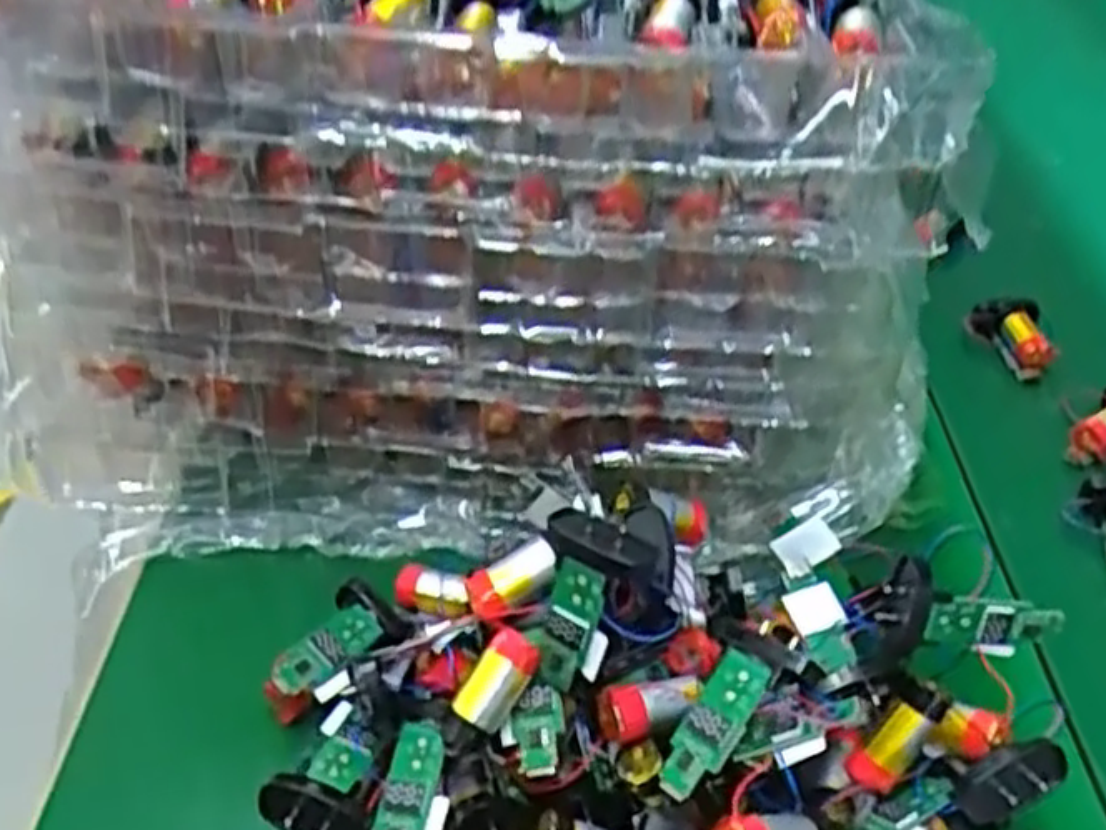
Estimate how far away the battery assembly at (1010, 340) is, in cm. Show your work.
Opposite edges: (976, 303), (1046, 371)
True span ≈ 5.0 cm
Span in the image = √((1046 − 976)² + (371 − 303)²) = 98 px
Focal length ≈ 1110 px
Depth = focal length × true span ÷ span in the image = 1110 × 5.0 ÷ 98 = 56.6 cm
